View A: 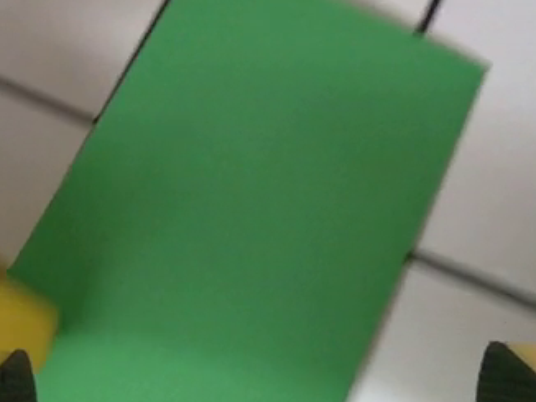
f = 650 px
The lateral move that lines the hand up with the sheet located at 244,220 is 0.2 centimeters to the left.
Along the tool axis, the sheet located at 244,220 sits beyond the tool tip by 11.0 centimeters.
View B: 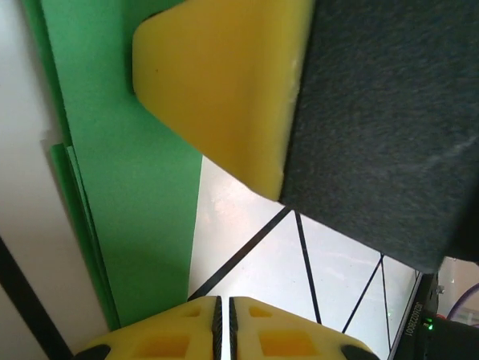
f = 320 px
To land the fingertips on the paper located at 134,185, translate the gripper 2.2 centimeters to the left, 4.0 centimeters up and 0.1 centimeters forward.
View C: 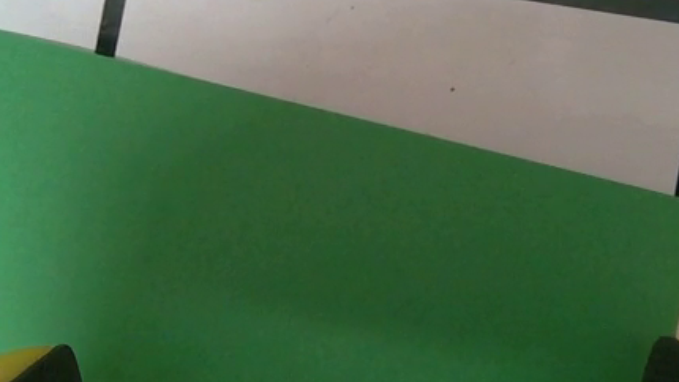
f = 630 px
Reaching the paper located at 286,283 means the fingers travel 1.2 centimeters to the left, 0.6 centimeters up and 1.5 centimeters forward.
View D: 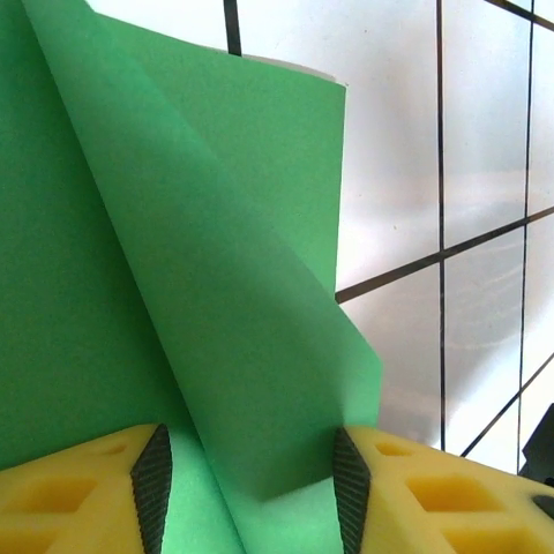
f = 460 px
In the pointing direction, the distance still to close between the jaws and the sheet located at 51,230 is 0.5 centimeters.
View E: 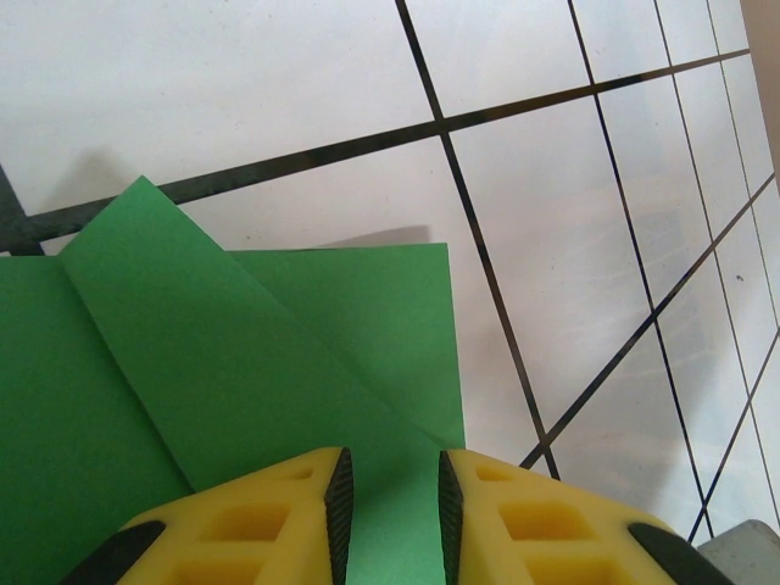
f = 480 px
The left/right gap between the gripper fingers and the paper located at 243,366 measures 2.8 centimeters to the left.
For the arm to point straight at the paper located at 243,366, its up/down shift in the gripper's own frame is 2.2 centimeters up.
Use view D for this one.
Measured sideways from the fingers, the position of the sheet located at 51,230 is 3.5 centimeters to the left.
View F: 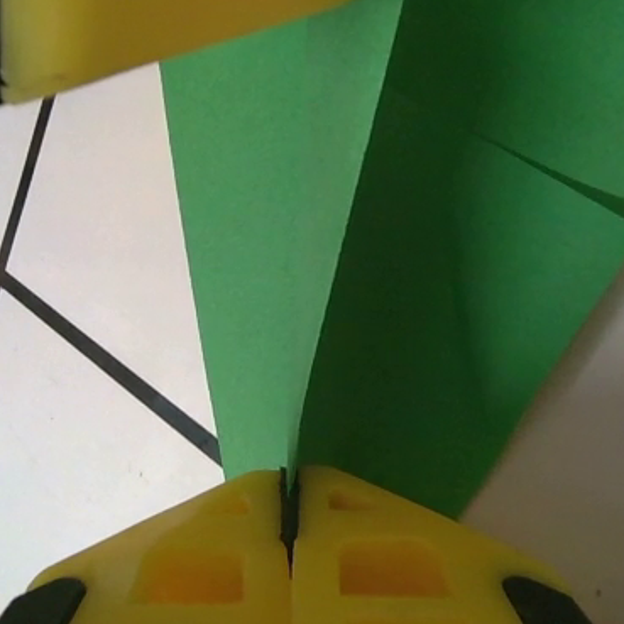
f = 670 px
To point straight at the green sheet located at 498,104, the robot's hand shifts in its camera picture up.
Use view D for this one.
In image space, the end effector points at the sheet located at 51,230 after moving up.
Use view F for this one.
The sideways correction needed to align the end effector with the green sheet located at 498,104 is 2.6 centimeters to the right.
